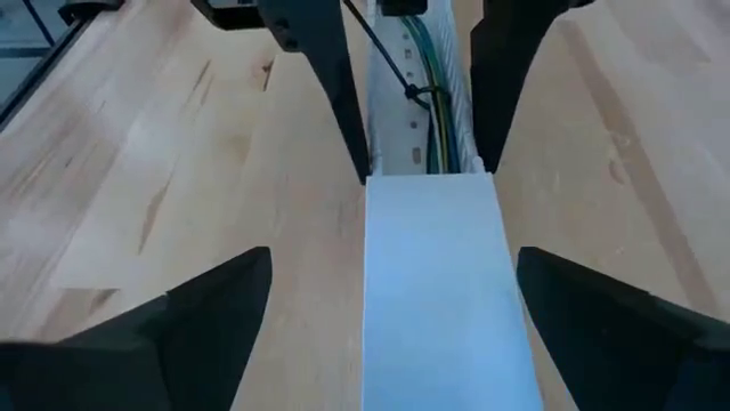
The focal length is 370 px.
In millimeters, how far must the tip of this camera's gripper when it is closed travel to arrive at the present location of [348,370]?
71

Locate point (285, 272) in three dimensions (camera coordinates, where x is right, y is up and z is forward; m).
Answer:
(-0.039, -0.032, 0.184)

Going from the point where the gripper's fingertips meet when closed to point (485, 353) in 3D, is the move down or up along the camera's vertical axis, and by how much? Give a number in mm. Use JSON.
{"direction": "down", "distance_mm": 22}

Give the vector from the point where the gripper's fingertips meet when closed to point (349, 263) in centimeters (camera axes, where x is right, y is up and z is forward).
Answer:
(-1.8, -0.9, 7.5)

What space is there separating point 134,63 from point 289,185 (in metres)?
0.194

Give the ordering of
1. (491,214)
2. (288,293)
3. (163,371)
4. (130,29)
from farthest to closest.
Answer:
(130,29), (288,293), (491,214), (163,371)

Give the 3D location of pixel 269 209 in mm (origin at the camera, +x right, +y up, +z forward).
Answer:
(-52, -2, 206)

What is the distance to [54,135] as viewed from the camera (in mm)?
253

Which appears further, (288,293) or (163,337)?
(288,293)

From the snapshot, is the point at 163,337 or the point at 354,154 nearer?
the point at 163,337

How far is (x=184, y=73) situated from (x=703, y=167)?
1.128ft

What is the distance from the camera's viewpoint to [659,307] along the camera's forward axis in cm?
6.7

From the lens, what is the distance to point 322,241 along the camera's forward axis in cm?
19.2

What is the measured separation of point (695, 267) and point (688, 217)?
29 millimetres

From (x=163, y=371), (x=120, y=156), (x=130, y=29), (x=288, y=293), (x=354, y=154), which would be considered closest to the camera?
(x=163, y=371)

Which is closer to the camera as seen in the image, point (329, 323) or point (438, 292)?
point (438, 292)

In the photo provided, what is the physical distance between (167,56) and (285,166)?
0.546 feet

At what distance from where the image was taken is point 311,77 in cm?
26.9

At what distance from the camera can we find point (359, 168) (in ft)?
0.513

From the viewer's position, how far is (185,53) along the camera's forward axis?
0.299 metres

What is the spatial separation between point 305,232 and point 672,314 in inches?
6.17

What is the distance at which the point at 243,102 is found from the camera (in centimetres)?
25.9

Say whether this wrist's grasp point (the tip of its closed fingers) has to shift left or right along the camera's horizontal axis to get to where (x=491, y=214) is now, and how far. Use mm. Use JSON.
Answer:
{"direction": "right", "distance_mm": 34}

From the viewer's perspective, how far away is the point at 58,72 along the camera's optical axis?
0.296 m

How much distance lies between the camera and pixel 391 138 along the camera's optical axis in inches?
6.49

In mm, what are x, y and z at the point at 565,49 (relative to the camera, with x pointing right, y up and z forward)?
(146, 114, 267)

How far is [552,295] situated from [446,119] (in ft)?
0.328
